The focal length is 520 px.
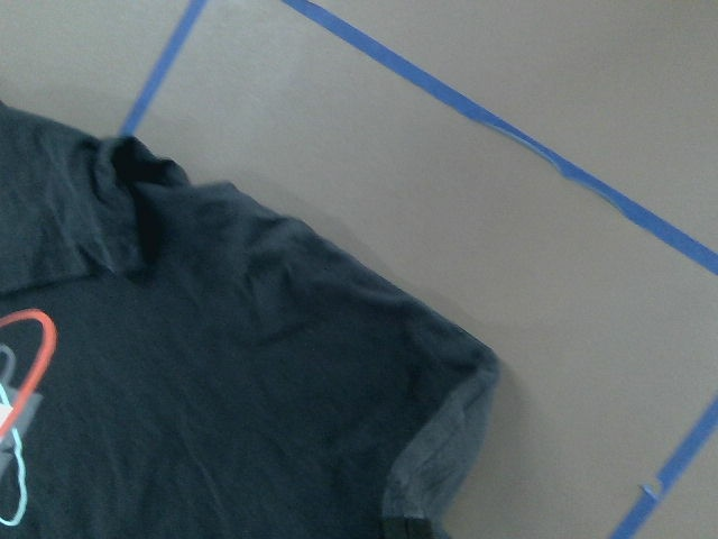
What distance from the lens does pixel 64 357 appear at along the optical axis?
320 millimetres

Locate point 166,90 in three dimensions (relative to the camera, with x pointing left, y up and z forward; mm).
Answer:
(130, 119, 347)

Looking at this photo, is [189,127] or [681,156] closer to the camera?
[681,156]

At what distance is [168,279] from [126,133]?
0.11 m

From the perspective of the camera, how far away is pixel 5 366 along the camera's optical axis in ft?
1.05

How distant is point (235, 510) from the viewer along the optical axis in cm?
28.7

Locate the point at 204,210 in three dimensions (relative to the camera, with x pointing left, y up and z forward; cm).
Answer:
(9.7, 3.6, 32.2)

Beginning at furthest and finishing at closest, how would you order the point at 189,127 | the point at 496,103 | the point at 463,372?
the point at 189,127 > the point at 496,103 > the point at 463,372

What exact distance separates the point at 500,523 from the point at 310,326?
6.53 inches

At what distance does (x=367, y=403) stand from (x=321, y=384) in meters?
0.03

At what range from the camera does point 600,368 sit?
30.3 centimetres

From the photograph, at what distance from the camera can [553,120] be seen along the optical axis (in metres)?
0.30

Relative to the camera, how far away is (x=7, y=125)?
34.2 cm

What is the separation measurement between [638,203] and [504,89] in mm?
103

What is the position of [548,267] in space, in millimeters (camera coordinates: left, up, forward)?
(-111, 0, 308)

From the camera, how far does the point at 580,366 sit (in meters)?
0.30

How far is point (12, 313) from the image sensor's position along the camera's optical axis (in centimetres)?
33.0

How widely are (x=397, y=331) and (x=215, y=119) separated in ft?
0.60

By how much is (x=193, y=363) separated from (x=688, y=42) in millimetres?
341

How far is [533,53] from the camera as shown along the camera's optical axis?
0.31 meters

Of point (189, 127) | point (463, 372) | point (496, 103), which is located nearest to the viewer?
point (463, 372)

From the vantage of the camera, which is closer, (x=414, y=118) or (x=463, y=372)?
(x=463, y=372)

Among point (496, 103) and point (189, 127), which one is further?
point (189, 127)
